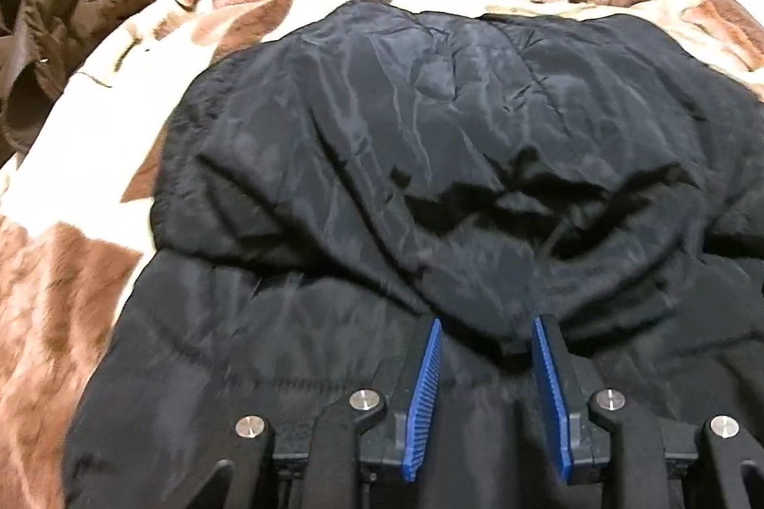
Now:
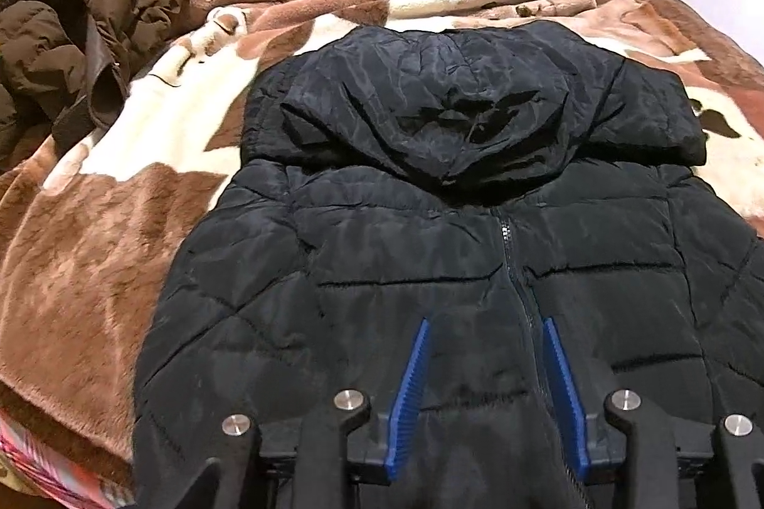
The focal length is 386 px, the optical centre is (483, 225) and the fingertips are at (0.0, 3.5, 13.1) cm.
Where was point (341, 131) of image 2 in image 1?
[302, 217]
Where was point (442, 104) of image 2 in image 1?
[502, 181]
